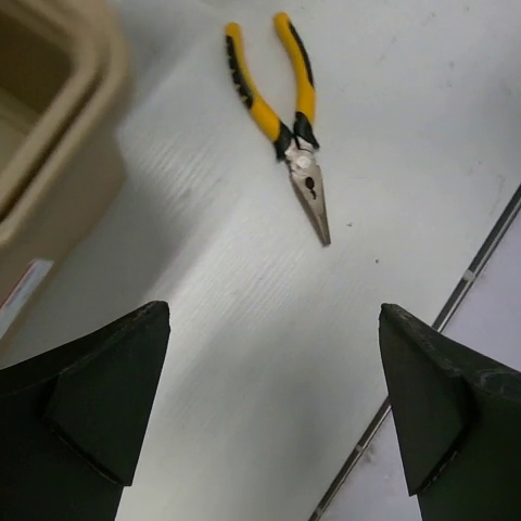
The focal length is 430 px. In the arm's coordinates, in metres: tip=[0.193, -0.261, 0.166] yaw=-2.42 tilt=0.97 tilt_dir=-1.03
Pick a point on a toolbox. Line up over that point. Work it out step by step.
Toolbox: pixel (46, 163)
Where the gripper would land: (227, 300)
Offset right in the picture ≈ -0.069 m
Offset up in the picture ≈ 0.043 m
Picture right, in the arm's axes = (cos(yaw), sin(yaw)) = (cos(-2.42), sin(-2.42)) = (-0.751, -0.661)
Picture up, in the arm's axes = (-sin(yaw), cos(yaw)) = (0.661, -0.751)
Move = offset right · picture right + offset up · picture up = -0.069 · (-0.751, -0.661) + 0.043 · (0.661, -0.751) = (0.080, 0.013) m
Goal = tip + move = (0.193, -0.261) + (0.080, 0.013) = (0.273, -0.248) m
Distance to move = √(0.080² + 0.013²) = 0.081 m
Already lined up (within 0.02 m)? 0.081 ≥ 0.02, so no
